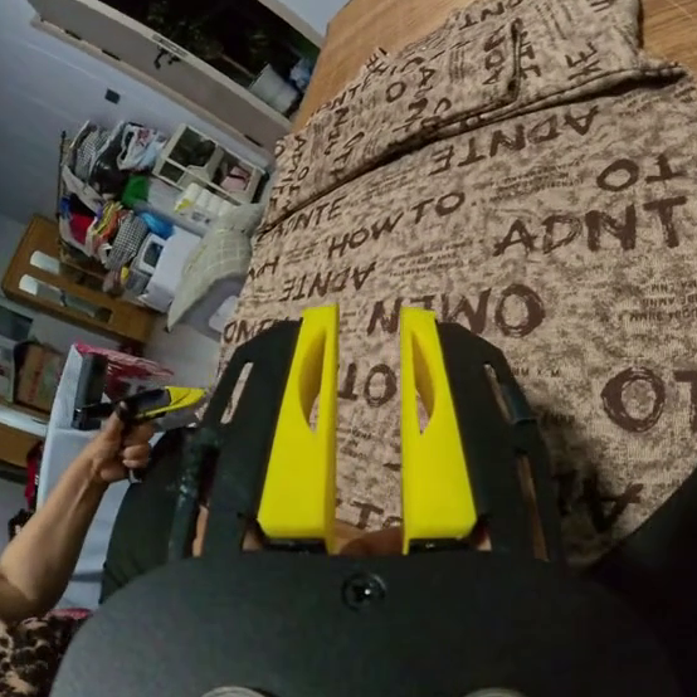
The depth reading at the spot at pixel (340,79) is 0.630 meters.
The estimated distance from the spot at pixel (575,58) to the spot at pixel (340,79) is 0.569 meters.
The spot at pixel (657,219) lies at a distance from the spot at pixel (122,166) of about 2.923 meters.
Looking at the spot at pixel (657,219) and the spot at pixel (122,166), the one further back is the spot at pixel (122,166).
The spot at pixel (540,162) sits 0.235 meters from the camera.
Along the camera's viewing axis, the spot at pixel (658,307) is 0.155 meters out.
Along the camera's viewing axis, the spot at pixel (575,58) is 0.214 meters out.
